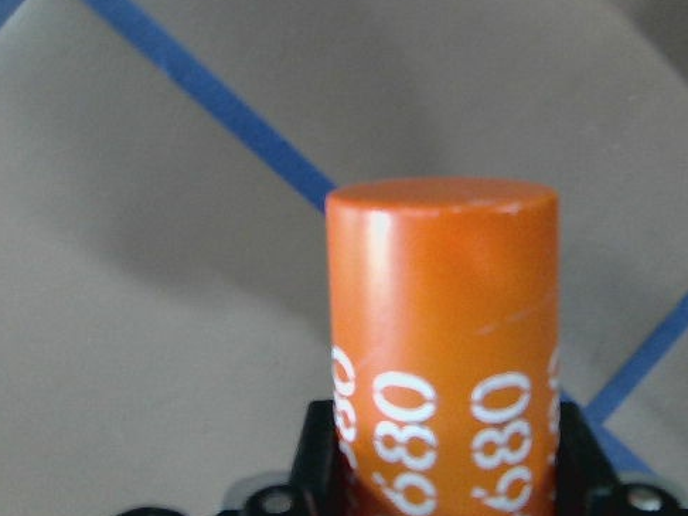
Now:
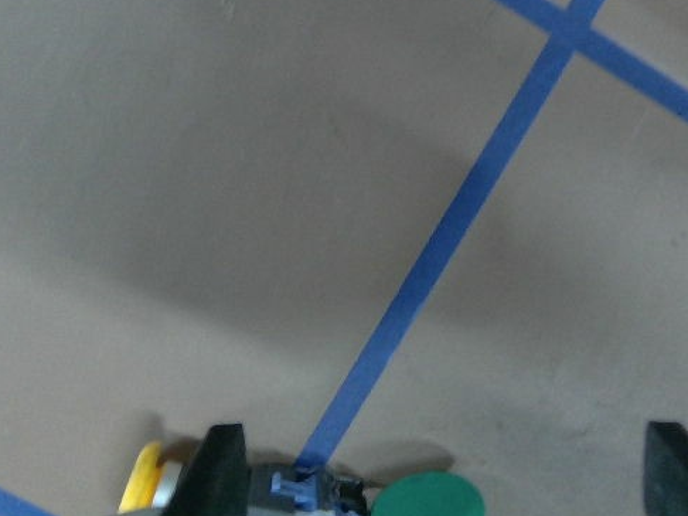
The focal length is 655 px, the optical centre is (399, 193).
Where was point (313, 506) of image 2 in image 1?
out of view
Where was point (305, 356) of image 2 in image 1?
out of view
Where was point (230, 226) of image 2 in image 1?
out of view
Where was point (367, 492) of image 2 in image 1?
out of view
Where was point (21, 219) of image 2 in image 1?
out of view
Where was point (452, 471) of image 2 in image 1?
out of view
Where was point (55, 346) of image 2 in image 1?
out of view
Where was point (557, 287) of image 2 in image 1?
out of view
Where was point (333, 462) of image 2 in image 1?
out of view
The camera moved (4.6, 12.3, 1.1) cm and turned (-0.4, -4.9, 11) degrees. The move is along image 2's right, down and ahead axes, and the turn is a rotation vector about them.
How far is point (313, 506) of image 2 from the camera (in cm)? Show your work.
Match in image 1: out of view, so can't triangulate
Depth by eye ≈ 20.6 cm
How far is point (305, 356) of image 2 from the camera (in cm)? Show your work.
Match in image 1: out of view, so can't triangulate
Depth by eye ≈ 22.6 cm
